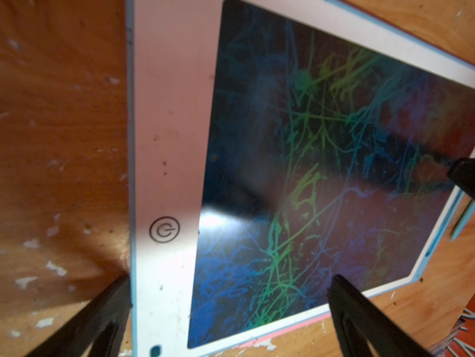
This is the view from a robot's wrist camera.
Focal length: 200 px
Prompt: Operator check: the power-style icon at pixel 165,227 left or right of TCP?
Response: left

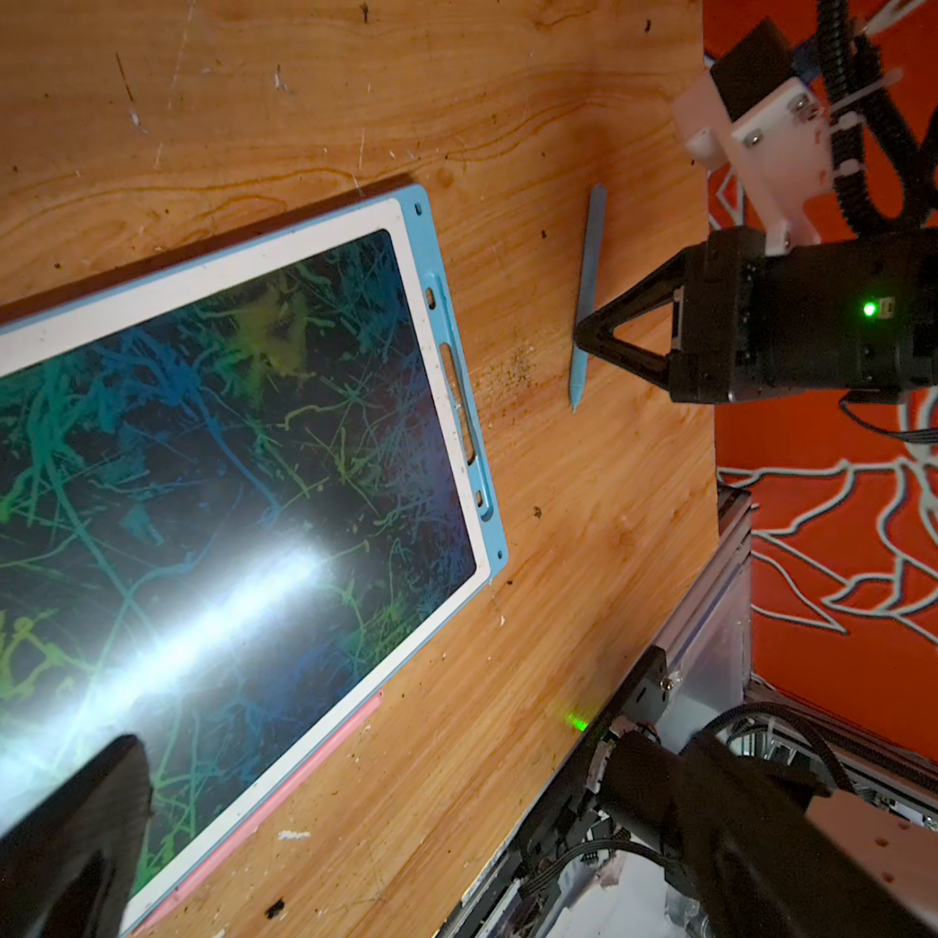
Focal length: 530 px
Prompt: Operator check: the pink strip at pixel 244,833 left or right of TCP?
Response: left

